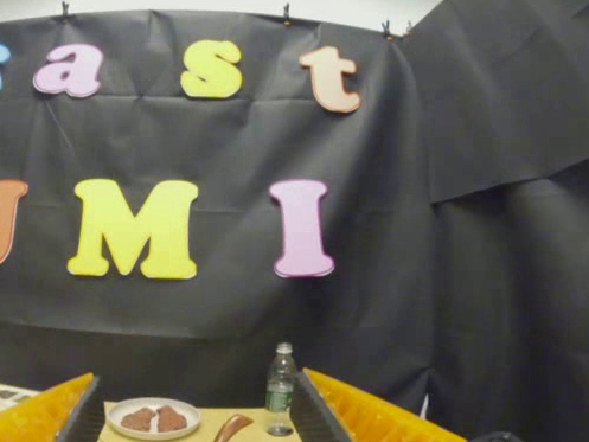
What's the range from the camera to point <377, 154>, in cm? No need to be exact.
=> 113
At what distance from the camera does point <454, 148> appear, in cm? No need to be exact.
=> 106
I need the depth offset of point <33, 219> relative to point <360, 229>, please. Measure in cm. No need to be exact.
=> -25
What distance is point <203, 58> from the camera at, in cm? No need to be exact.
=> 105
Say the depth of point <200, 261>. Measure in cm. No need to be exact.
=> 96
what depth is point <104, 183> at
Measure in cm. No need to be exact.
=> 93
